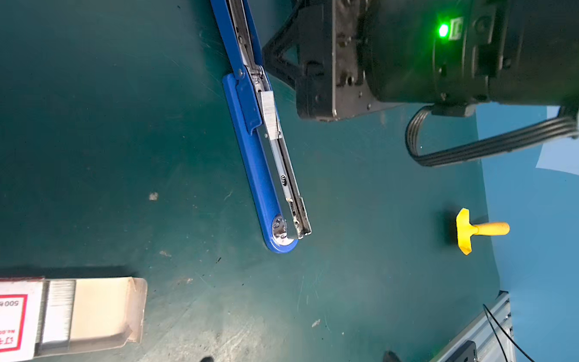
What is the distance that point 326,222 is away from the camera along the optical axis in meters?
0.306

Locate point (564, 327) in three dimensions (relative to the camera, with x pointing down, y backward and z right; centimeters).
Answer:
(26.4, -53.5, 53.4)

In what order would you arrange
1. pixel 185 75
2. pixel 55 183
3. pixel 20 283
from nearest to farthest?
1. pixel 20 283
2. pixel 55 183
3. pixel 185 75

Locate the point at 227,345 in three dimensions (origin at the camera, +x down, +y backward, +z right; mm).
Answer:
(123, -228, -49)

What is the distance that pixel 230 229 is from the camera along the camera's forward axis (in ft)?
0.786

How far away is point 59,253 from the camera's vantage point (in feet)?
0.569

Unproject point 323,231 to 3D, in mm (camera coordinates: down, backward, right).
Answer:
(51, -302, 36)

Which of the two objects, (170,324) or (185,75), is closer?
(170,324)

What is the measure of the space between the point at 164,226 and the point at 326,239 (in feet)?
0.532

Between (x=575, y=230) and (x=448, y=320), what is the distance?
0.293 meters

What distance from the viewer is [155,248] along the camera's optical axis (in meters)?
0.205

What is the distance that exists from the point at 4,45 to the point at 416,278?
0.458 meters

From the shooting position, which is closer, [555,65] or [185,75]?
[555,65]

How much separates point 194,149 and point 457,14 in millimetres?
185

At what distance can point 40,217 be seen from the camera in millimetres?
170

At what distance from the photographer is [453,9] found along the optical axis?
11.0 centimetres

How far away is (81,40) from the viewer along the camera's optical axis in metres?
0.192

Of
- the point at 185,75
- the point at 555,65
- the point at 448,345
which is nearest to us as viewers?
the point at 555,65

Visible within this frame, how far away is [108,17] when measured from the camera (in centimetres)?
20.3

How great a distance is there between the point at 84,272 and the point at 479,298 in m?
0.615

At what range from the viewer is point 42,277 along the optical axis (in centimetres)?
16.7

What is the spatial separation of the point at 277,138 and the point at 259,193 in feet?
0.153

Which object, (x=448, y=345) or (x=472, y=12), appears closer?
(x=472, y=12)
